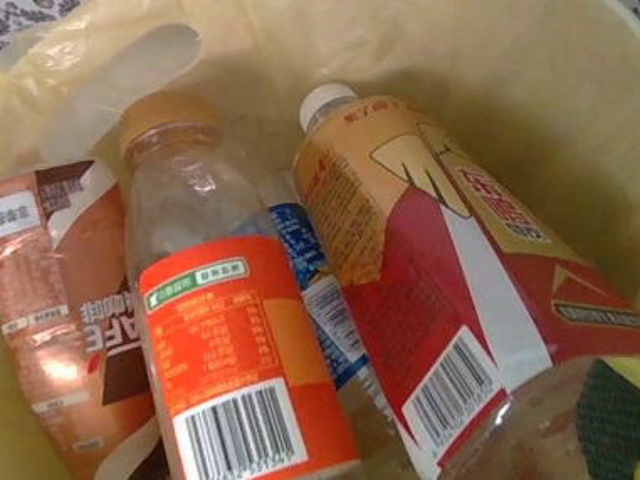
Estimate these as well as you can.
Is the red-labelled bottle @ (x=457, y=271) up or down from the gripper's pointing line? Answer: down
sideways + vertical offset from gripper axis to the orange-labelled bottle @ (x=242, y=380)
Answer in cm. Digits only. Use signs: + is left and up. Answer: (0.4, -7.6)
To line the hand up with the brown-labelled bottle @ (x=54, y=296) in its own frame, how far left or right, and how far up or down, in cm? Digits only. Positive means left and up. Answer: (7.2, -8.0)
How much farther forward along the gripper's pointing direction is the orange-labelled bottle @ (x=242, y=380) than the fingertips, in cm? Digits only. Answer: 7.7
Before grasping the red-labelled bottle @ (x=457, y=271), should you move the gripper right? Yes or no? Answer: Yes
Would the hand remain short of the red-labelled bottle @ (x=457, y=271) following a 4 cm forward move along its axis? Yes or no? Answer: Yes
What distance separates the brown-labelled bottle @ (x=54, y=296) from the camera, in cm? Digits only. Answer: 23.7
